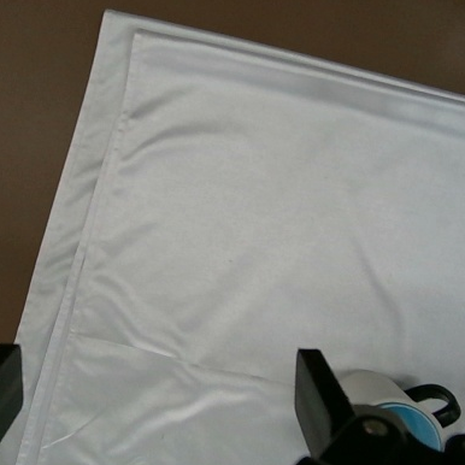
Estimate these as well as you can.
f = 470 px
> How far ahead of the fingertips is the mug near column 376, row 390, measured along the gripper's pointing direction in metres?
around 0.278 m
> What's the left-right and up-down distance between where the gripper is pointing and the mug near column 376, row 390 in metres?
right: 0.193 m / down: 0.156 m
